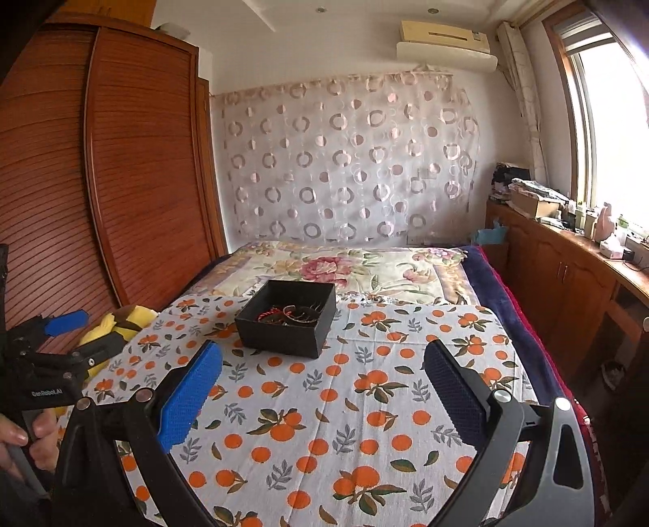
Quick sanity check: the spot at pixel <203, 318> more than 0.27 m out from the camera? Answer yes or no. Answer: Yes
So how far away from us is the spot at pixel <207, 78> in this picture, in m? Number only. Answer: 1.68
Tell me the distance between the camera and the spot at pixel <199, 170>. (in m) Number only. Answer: 1.20
